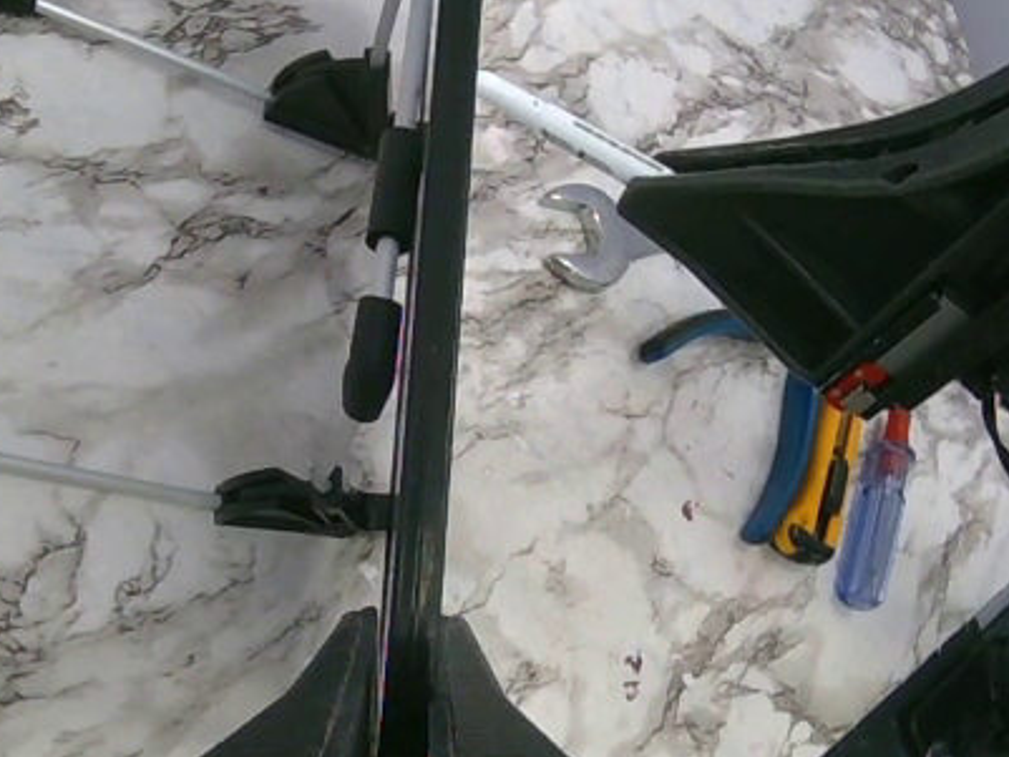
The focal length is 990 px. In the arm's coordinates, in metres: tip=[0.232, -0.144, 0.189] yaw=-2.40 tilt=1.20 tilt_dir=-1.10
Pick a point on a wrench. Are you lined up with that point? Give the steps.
Wrench: pixel (615, 242)
Spot straight below the gripper: (91, 695)
Offset right in the picture ≈ 0.208 m
Offset up in the picture ≈ 0.206 m
Picture right, in the arm's axes = (cos(yaw), sin(yaw)) = (cos(-2.40), sin(-2.40)) = (-0.737, -0.675)
Picture up, in the arm's axes = (-sin(yaw), cos(yaw)) = (0.675, -0.737)
Move = offset right * picture right + offset up * picture up = 0.208 * (-0.737, -0.675) + 0.206 * (0.675, -0.737) = (-0.014, -0.292) m
Goal = tip + move = (0.232, -0.144) + (-0.014, -0.292) = (0.218, -0.436) m
Distance to move = sqrt((-0.014)^2 + (-0.292)^2) = 0.292 m
Lined up (within 0.02 m)? 0.292 >= 0.02, so no
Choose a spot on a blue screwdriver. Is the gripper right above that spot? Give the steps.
Blue screwdriver: pixel (866, 552)
Spot straight below the gripper: (91, 695)
Offset right in the picture ≈ 0.378 m
Offset up in the picture ≈ 0.085 m
Picture right, in the arm's axes = (cos(yaw), sin(yaw)) = (cos(-2.40), sin(-2.40)) = (-0.737, -0.675)
Picture up, in the arm's axes = (-sin(yaw), cos(yaw)) = (0.675, -0.737)
Move = offset right * picture right + offset up * picture up = 0.378 * (-0.737, -0.675) + 0.085 * (0.675, -0.737) = (-0.221, -0.318) m
Goal = tip + move = (0.232, -0.144) + (-0.221, -0.318) = (0.011, -0.462) m
Distance to move = sqrt((-0.221)^2 + (-0.318)^2) = 0.387 m
Lined up (within 0.02 m)? 0.387 >= 0.02, so no
